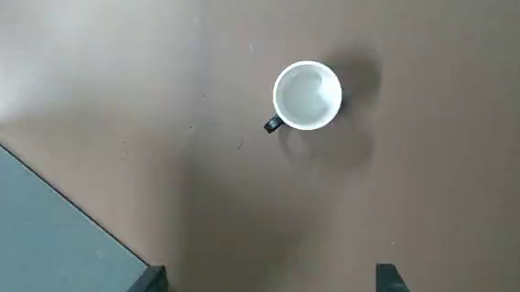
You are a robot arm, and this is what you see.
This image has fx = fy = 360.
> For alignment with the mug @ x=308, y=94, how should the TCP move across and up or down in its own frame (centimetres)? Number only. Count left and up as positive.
-3.1, 8.6
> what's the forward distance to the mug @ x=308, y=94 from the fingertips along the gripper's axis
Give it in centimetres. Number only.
42.9
